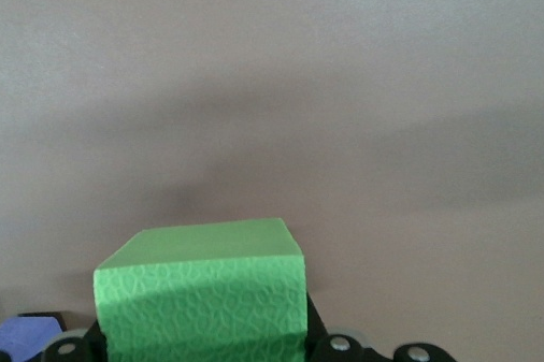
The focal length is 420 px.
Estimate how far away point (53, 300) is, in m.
0.404
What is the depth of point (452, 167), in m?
0.305
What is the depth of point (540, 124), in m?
0.286
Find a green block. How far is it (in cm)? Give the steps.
Pixel: (201, 303)
Edges: (100, 322), (305, 309)
Size in pixels = √((305 − 100)² + (322 − 309)²) = 205 px
Actual size ≈ 5.6 cm
Depth = focal length × actual size / size in pixels = 420 × 5.6 / 205 = 11.5 cm
